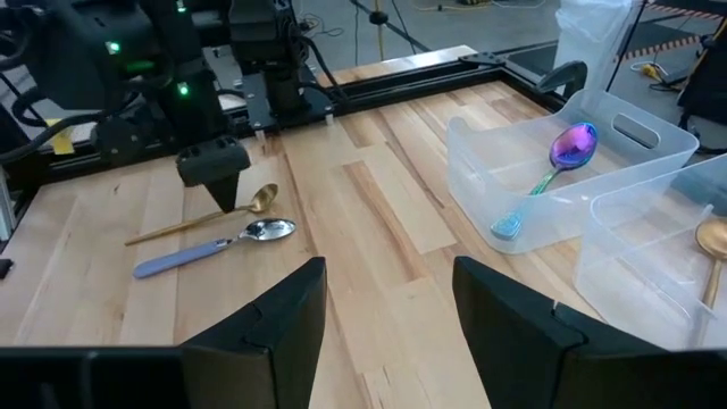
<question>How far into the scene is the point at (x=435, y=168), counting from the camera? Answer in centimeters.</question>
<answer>45.9 cm</answer>
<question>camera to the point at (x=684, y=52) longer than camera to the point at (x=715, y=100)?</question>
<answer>Yes</answer>
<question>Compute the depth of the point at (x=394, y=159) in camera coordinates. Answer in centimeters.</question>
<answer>48.1 cm</answer>
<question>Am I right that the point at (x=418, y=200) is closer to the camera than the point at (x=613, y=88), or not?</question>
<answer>Yes</answer>
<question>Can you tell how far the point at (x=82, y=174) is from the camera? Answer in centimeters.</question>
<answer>51.0 cm</answer>
